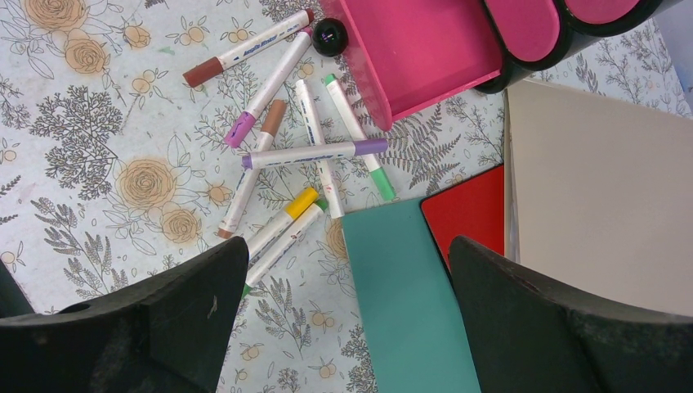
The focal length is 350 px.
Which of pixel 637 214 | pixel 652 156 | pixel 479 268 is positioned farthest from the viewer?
pixel 652 156

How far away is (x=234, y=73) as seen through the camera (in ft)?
0.972

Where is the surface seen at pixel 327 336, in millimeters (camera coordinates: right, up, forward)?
(-20, -119, 312)

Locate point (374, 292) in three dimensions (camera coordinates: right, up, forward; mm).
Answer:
(22, -83, 320)

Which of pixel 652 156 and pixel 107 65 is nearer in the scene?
pixel 107 65

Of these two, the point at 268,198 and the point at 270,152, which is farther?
the point at 268,198

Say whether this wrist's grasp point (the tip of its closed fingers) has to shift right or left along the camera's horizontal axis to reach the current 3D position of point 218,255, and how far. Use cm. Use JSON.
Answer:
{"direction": "left", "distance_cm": 4.3}

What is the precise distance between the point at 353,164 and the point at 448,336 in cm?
18.4

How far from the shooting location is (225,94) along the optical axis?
29.4cm

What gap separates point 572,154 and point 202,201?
14.32 inches

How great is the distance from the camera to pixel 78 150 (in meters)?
0.264

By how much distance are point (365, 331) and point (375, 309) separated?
0.021 m

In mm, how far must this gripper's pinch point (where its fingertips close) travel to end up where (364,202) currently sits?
176

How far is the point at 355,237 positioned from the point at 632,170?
1.056 ft

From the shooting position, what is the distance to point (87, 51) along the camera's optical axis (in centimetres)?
26.7

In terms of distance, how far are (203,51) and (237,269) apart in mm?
229

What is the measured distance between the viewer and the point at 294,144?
1.012 feet

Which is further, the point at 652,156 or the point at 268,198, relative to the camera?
the point at 652,156

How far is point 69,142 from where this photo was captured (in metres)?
0.263

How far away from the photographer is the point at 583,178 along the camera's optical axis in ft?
1.186

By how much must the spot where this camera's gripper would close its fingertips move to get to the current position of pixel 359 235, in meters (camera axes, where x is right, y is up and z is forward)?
(0.009, -0.013, 0.169)

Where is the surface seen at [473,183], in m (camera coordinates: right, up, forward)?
(0.121, 0.016, 0.347)

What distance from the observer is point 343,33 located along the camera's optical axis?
0.286 metres

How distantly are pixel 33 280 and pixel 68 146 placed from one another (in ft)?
0.331

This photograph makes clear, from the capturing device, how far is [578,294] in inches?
3.35

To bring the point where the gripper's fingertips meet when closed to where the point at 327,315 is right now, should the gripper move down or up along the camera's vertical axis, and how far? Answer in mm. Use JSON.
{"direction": "down", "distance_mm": 83}

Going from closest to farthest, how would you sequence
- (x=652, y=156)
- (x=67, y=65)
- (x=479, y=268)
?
1. (x=479, y=268)
2. (x=67, y=65)
3. (x=652, y=156)
